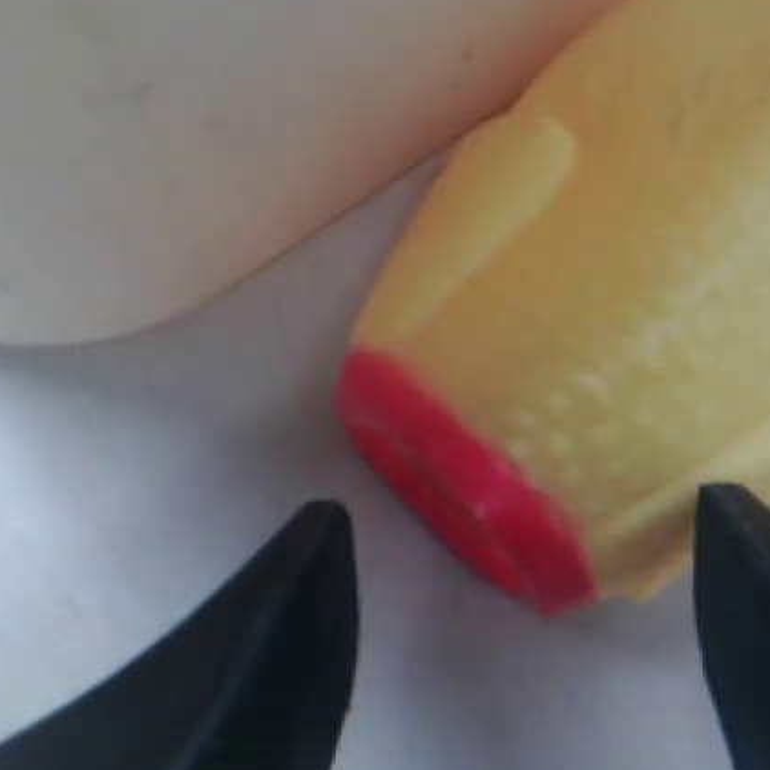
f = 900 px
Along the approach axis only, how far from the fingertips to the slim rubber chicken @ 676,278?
1.3 centimeters
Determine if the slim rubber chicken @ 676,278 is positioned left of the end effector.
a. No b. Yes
a
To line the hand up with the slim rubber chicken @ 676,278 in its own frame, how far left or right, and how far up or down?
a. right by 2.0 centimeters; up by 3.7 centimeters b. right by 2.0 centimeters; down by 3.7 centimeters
a
